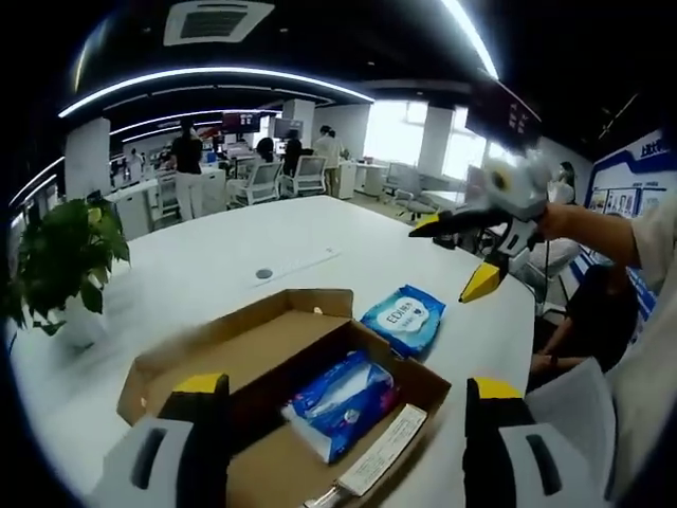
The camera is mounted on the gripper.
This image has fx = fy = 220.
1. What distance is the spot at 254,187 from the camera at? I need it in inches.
88.1
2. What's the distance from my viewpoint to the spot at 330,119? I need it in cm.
491.2
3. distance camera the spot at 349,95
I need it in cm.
408.3
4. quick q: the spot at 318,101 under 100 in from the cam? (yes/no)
No
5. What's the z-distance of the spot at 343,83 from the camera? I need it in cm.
346.7
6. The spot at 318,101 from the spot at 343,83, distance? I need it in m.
1.434
